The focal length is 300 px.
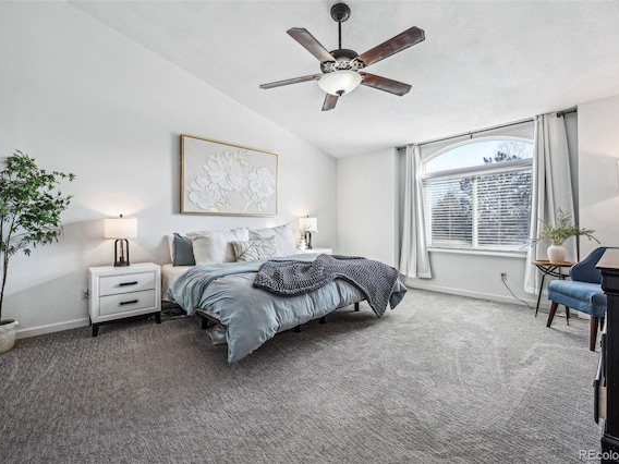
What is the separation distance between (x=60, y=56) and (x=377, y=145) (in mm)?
4254

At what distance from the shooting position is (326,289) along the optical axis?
8.82ft

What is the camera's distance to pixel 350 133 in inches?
191

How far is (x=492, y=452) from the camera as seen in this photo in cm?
139

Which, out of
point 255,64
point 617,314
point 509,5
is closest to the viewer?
point 617,314

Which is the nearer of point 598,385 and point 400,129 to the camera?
point 598,385

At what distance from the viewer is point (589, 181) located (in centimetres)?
340

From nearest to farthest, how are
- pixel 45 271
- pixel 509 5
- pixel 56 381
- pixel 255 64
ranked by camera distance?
1. pixel 56 381
2. pixel 509 5
3. pixel 45 271
4. pixel 255 64

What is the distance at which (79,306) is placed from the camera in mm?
3112

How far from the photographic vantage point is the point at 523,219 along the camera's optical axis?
160 inches

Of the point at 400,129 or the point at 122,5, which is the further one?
the point at 400,129

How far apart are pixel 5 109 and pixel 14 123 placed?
13 centimetres

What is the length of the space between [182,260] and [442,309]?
321 centimetres

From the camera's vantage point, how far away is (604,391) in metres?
1.18

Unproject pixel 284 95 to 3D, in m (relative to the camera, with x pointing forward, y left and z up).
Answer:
(4.05, 0.33, 1.82)

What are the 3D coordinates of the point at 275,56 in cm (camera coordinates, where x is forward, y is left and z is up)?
(331, 38, 192)

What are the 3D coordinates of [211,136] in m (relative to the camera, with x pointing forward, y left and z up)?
(4.17, 1.35, 1.32)

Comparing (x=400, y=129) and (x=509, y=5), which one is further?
(x=400, y=129)

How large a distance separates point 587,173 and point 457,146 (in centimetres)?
162

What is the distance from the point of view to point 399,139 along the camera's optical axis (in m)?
4.85

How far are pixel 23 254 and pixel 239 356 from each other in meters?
2.49

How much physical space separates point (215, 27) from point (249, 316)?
2.92 m

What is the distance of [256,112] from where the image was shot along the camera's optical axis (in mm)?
4639
